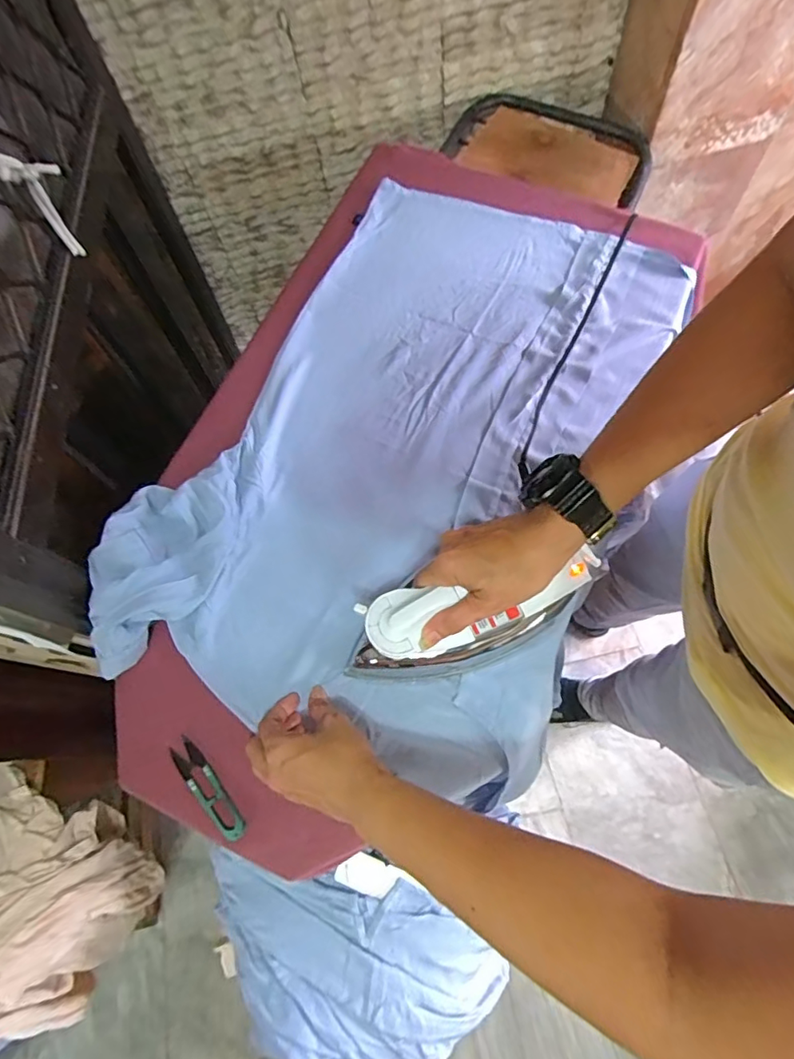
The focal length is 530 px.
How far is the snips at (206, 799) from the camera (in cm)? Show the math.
Edge pixels: (181, 740), (242, 838)
Physical size ≈ 10.5 cm
Apparent size = √((242 − 181)² + (838 − 740)²) = 115 px
Depth = focal length × physical size ÷ apparent size = 530 × 10.5 ÷ 115 = 48.4 cm
